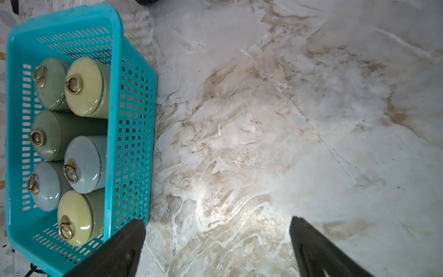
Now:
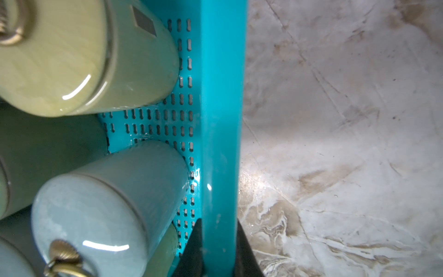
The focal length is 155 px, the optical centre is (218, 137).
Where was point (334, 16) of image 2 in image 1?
[341, 115]
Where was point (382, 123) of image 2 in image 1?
[388, 190]
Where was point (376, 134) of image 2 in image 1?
[385, 198]
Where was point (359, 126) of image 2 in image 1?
[369, 190]
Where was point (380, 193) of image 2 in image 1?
[397, 249]
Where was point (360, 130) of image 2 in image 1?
[371, 193]
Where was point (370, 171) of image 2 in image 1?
[385, 228]
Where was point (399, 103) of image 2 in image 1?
[400, 176]
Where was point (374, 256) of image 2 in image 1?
out of view
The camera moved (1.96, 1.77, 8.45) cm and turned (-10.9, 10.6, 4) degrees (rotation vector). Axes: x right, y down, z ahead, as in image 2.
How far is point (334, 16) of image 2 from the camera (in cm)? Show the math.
Same point in image 1: (341, 115)
Lens distortion: small, but non-square pixels can throw off triangulation
Estimated depth ~ 12.5 cm
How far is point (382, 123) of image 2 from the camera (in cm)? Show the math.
Same point in image 1: (388, 190)
Lens distortion: small
With the camera's turn undone = (388, 190) rotated by (10.9, -10.6, -4) degrees = (332, 144)
Disparity in x = 332 - 382 = -50 px
Pixels from centre = 332 - 218 = 114 px
Depth = (focal length * move right - pixels from centre * move ahead) / disparity = (155 * 1.96 - 114 * 8.45) / (-50) = (303.8 - 963.3) / (-50) = -659.5 / (-50) = 13.2 cm
